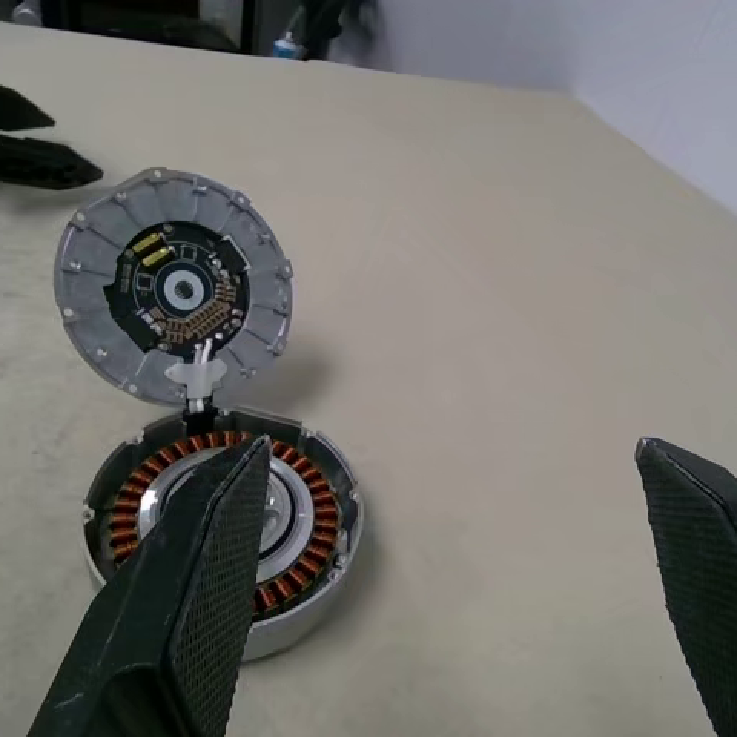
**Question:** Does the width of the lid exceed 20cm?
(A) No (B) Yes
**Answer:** A

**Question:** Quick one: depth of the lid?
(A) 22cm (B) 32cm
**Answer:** A

